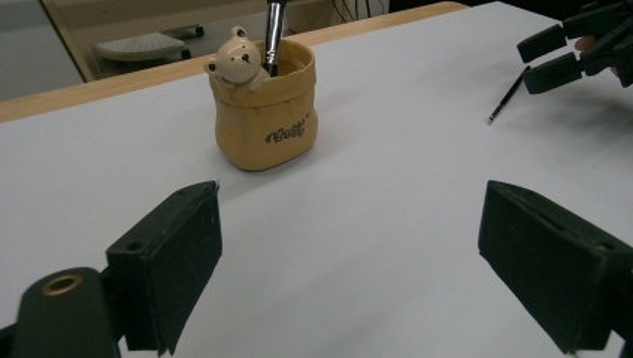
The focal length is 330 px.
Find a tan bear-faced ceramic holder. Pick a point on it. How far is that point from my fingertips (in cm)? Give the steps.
Where the fingertips would meet: pixel (344, 200), depth ≈ 11.4 cm
Tan bear-faced ceramic holder: pixel (266, 120), depth ≈ 23.0 cm
Forward = object depth - fingertip depth = 23.0 - 11.4 = 11.6 cm
Right of the fingertips ≈ -4.5 cm
Down from the fingertips ≈ -4.9 cm
Straight-line distance = √(forward² + right² + down²) = √(11.6² + (-4.5)² + (-4.9)²) = 13.4 cm
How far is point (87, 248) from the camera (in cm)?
21.1
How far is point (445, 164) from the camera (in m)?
0.269
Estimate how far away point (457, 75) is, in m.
0.382
